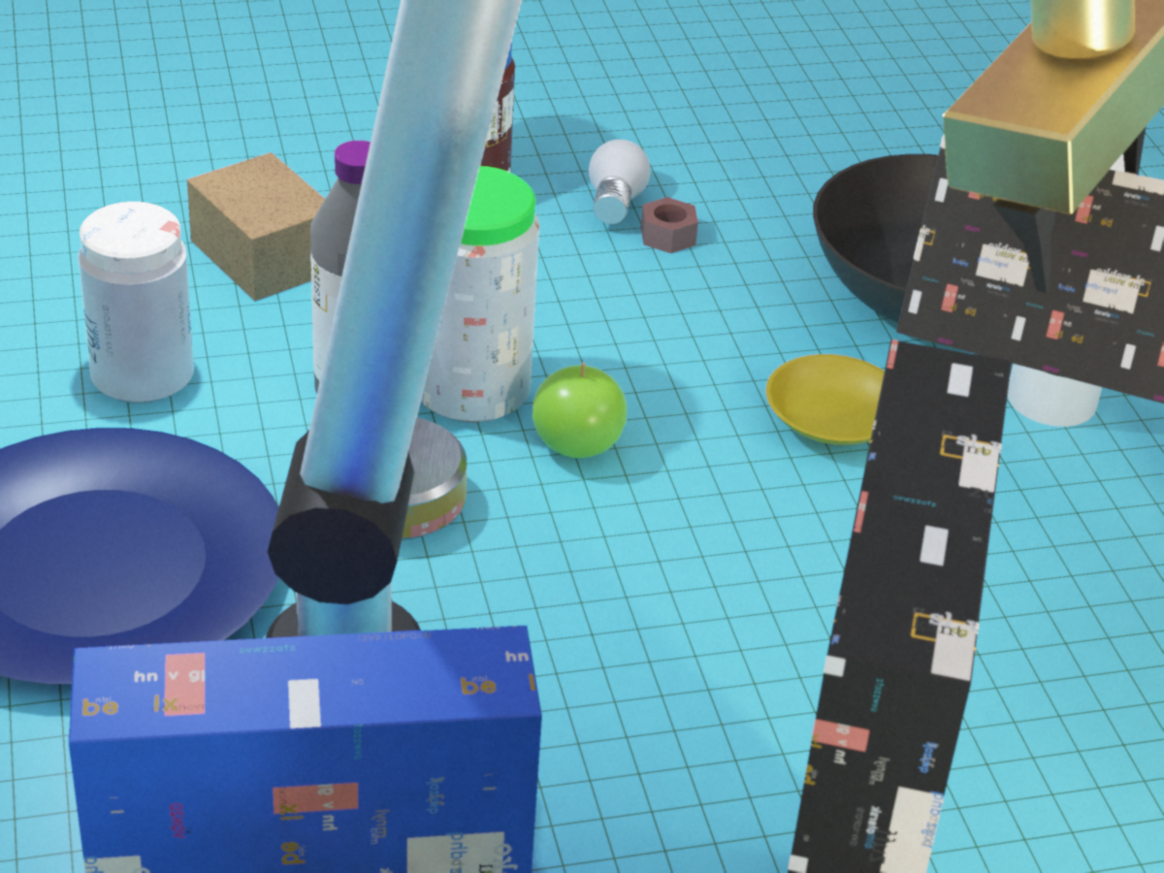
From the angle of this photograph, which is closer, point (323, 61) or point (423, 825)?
point (423, 825)

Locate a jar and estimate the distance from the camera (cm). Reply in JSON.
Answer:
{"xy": [136, 302], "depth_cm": 134.5}

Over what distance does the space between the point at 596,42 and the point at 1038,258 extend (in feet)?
2.978

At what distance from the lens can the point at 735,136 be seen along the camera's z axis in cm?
170.5

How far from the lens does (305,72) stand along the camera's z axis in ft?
5.721

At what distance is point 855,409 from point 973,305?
0.408 m

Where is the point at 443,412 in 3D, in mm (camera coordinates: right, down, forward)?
(-89, -15, 1398)

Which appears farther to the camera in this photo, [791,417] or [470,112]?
[791,417]

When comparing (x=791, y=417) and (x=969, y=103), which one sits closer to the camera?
(x=969, y=103)

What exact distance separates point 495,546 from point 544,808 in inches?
8.23

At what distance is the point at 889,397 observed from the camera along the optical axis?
2.941 ft

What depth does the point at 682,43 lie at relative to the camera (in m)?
1.818

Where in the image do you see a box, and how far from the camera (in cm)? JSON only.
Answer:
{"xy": [255, 223], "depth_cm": 147.6}

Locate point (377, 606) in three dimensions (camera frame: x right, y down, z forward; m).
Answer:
(-0.109, 0.091, 1.158)

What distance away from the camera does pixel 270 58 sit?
1.757m

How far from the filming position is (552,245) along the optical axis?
157.0 centimetres

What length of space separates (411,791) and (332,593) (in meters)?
0.154

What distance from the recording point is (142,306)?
1.348 meters

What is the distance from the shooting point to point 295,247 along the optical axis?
149.1 centimetres
